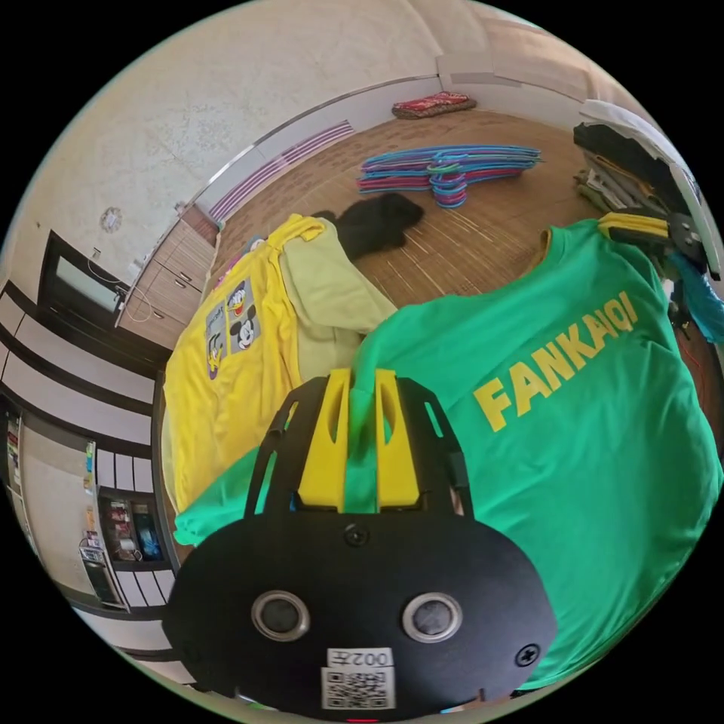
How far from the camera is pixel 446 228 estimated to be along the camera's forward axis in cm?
35.2

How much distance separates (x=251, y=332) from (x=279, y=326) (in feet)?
0.330

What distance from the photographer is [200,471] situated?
31.1 cm

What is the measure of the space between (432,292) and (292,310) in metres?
0.234

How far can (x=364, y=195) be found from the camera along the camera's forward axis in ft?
1.705

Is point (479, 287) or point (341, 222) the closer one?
point (479, 287)

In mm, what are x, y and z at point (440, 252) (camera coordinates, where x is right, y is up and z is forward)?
(135, 208, 335)

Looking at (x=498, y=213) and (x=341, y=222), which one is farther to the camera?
(x=341, y=222)

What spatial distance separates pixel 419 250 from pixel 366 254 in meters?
0.110

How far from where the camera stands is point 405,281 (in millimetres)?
341

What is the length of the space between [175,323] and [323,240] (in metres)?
2.030

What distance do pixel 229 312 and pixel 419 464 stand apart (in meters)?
0.533

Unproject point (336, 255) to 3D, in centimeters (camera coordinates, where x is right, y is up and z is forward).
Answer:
(-4.9, 19.6, 33.7)

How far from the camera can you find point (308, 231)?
0.352m

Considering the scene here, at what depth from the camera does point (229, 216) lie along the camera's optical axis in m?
1.282

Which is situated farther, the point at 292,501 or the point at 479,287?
the point at 479,287

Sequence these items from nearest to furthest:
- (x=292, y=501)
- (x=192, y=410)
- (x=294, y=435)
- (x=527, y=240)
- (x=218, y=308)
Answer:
1. (x=292, y=501)
2. (x=294, y=435)
3. (x=527, y=240)
4. (x=192, y=410)
5. (x=218, y=308)

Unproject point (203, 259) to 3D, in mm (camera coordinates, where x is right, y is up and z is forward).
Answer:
(-1215, 820, 1196)

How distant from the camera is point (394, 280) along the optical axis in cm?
35.0

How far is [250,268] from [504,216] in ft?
1.934

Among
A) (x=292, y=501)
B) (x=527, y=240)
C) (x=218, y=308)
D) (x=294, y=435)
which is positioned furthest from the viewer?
(x=218, y=308)

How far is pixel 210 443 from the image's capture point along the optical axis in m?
0.327

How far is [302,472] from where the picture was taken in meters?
0.067
